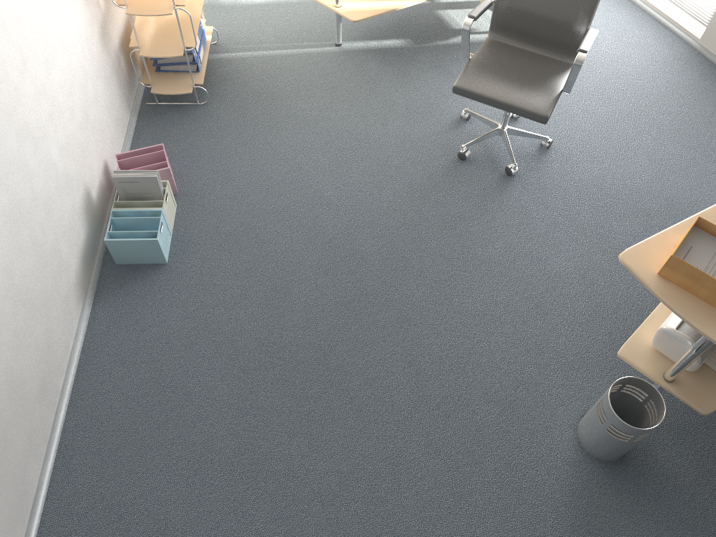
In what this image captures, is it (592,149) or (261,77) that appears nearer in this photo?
(592,149)

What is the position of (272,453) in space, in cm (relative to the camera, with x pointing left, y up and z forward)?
(35, -75, 252)

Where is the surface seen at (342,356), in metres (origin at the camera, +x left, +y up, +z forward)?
(0.07, -0.39, 2.77)

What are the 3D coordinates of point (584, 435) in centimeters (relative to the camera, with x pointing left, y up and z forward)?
(-92, -68, 252)

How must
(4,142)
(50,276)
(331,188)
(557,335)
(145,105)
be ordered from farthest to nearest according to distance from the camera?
(145,105)
(331,188)
(557,335)
(50,276)
(4,142)

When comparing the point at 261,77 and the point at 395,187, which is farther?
the point at 261,77

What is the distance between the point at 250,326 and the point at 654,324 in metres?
1.75

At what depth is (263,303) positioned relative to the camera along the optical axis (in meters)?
2.91

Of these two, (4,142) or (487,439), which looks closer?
(4,142)

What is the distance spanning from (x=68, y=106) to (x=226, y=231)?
906 mm

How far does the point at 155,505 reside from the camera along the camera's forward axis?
239 centimetres

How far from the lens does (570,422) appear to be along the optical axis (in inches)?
103

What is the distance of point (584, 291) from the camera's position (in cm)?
300

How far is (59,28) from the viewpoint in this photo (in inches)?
104

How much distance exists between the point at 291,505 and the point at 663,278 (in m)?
1.61

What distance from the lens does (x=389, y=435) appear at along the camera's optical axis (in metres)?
2.57

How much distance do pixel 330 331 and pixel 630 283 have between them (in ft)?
4.87

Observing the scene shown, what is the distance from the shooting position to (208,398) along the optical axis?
8.67 feet

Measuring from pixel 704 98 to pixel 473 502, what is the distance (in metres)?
2.94

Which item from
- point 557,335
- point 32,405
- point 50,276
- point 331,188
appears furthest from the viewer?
point 331,188

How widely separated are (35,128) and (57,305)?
73 cm

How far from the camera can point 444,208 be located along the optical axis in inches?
129

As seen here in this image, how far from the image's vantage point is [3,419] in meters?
2.16
